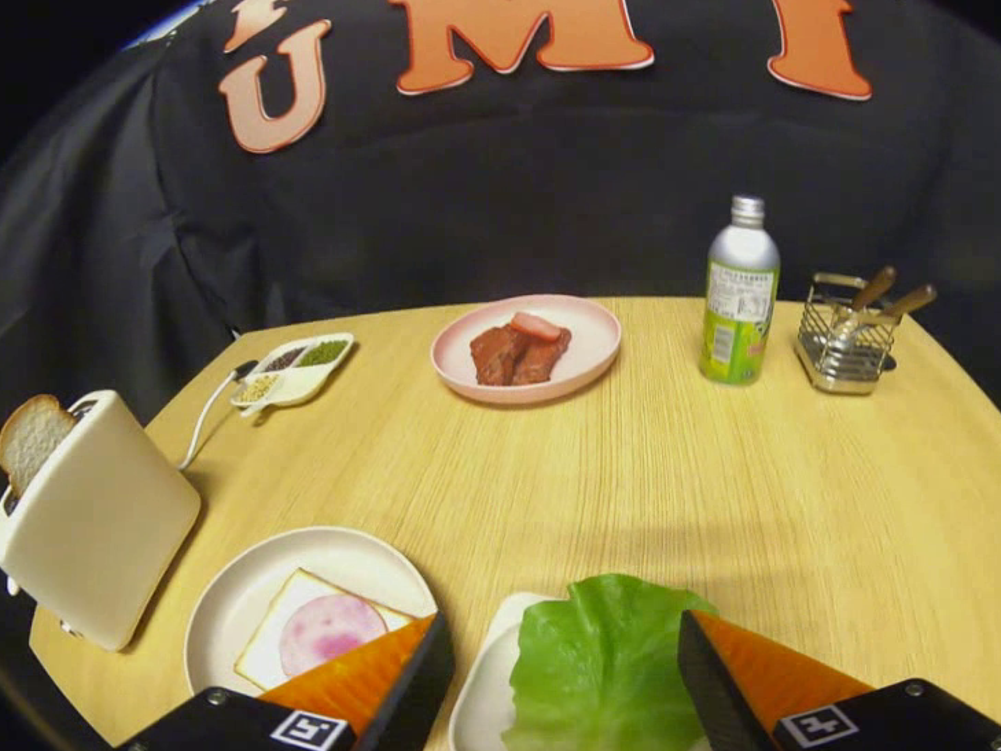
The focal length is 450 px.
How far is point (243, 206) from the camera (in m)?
0.628
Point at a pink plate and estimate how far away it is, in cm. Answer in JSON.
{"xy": [570, 310], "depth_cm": 53.5}
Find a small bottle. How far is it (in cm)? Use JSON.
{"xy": [740, 256], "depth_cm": 31.4}
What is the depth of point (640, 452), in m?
0.360
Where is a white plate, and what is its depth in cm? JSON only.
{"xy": [350, 558], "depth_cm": 28.0}
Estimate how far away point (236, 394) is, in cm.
48.4
